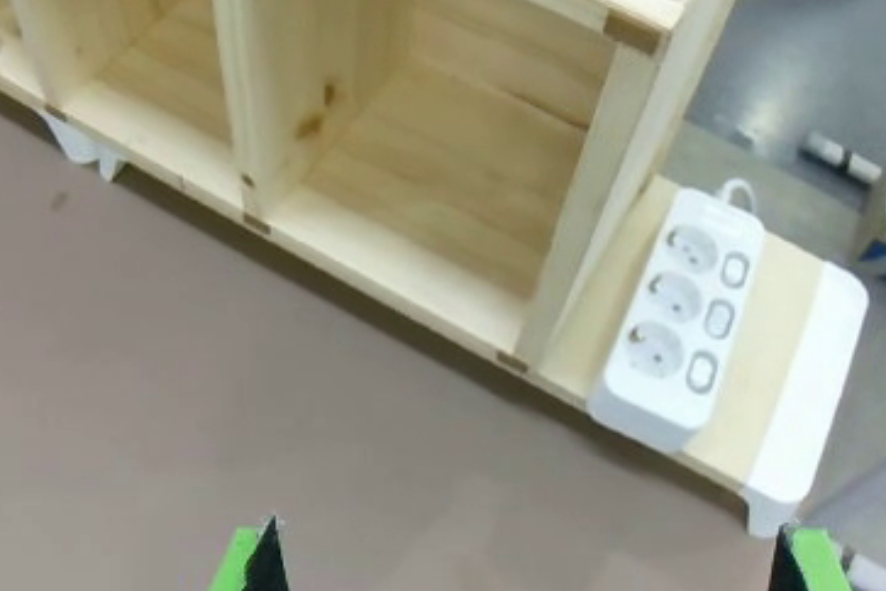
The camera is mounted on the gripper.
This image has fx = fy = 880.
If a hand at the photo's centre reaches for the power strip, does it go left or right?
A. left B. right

B

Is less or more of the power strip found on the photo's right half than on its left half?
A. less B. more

B

